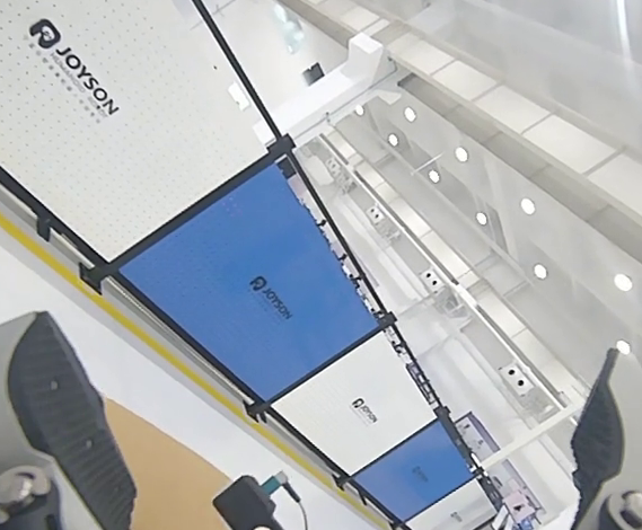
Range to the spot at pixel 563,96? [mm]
6796 mm
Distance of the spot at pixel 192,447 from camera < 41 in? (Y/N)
N
